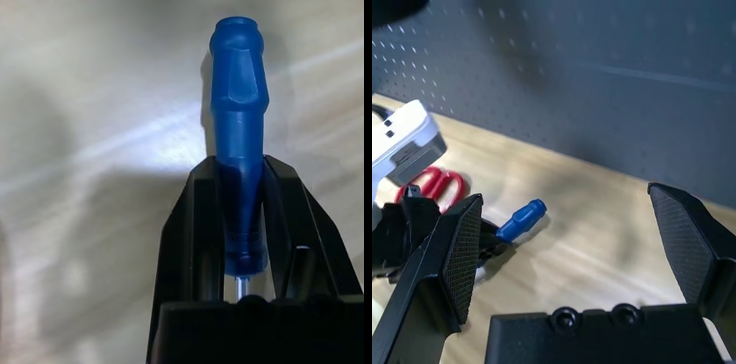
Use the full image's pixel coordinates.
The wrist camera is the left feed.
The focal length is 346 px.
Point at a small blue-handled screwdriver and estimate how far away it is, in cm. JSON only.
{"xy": [240, 114], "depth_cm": 11.6}
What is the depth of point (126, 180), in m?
0.145
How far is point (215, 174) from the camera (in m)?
0.111
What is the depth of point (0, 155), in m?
0.139
